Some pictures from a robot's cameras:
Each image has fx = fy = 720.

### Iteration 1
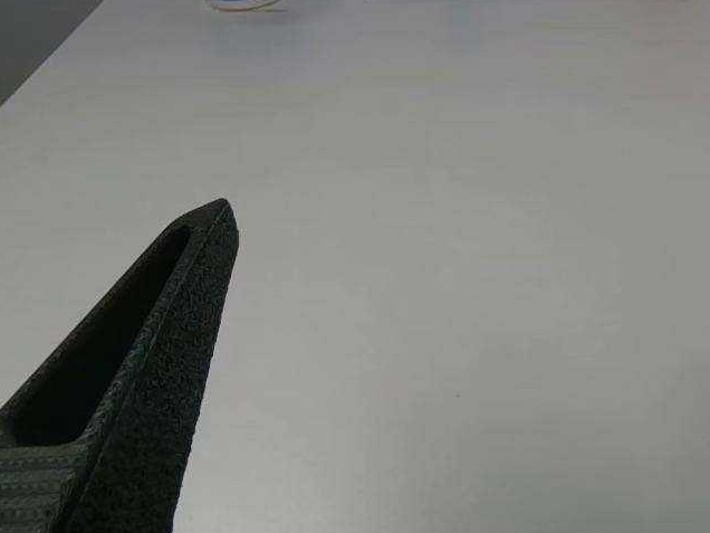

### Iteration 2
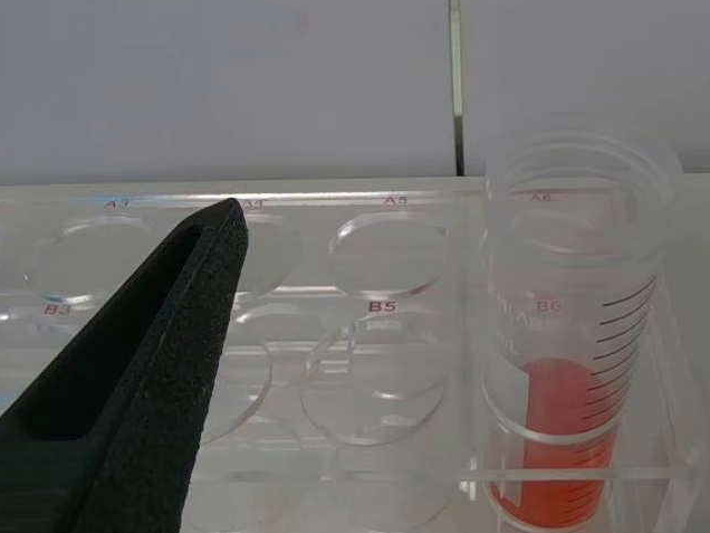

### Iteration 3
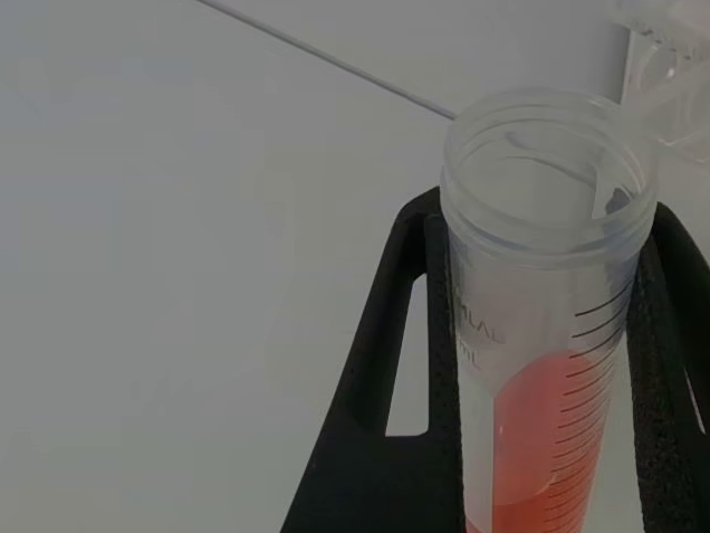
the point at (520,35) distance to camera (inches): 19.8
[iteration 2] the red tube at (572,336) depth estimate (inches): 4.7
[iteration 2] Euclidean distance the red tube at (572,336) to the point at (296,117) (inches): 8.4
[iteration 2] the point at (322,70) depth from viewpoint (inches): 11.5
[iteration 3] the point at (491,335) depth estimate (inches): 4.6
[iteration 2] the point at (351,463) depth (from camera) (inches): 8.2
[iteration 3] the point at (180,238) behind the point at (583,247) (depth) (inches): 11.6
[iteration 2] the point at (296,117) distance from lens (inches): 12.2
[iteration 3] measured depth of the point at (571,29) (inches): 20.6
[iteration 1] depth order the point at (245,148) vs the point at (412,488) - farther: point at (245,148)
